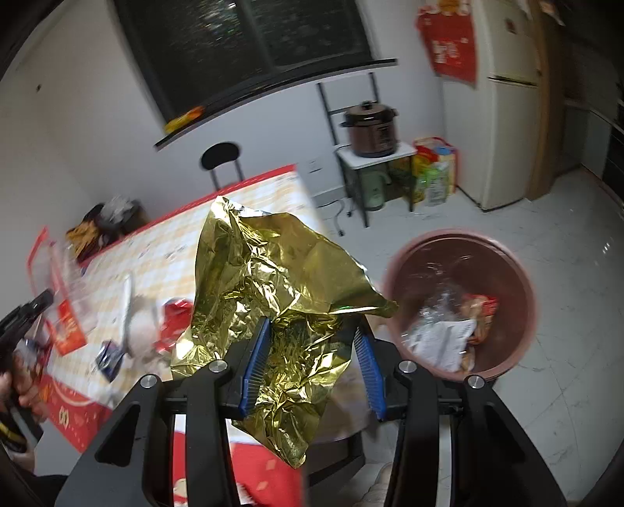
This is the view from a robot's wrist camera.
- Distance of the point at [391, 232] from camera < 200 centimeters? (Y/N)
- Y
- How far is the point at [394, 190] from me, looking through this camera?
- 151.7 centimeters
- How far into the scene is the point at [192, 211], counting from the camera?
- 65.3 centimeters
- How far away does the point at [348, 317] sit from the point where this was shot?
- 11.1 centimeters
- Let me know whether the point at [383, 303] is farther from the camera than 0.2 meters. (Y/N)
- N
